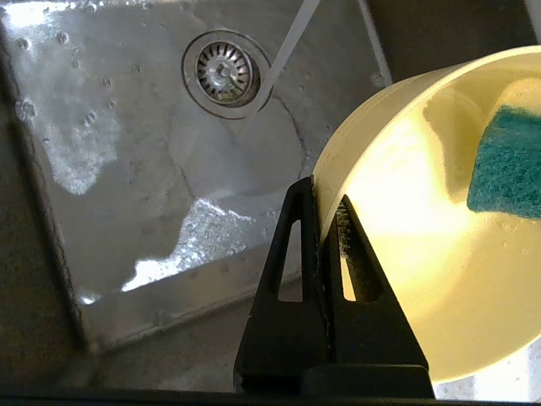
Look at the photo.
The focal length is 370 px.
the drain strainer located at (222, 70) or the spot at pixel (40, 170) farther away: drain strainer located at (222, 70)
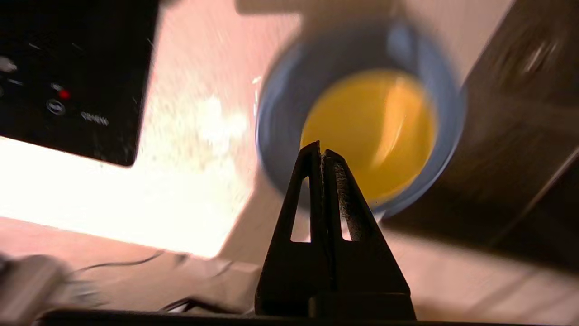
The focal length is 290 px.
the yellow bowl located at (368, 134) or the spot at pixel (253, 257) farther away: spot at pixel (253, 257)
